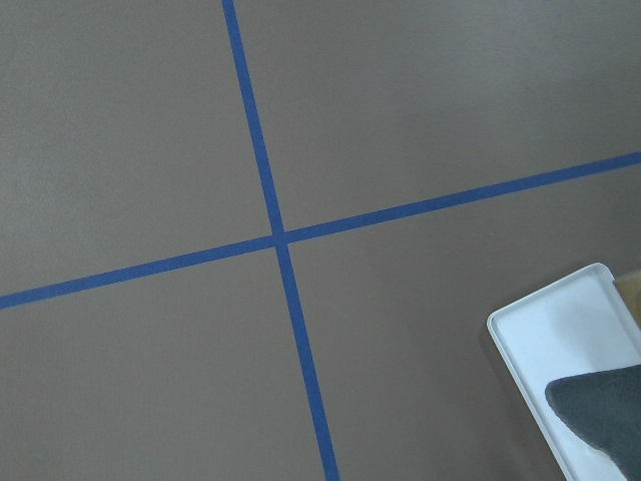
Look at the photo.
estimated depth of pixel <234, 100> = 40 centimeters
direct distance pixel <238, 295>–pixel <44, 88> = 25 centimeters
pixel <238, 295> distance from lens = 37 centimeters
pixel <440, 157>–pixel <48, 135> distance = 33 centimeters
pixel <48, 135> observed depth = 40 centimeters
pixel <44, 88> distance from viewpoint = 40 centimeters
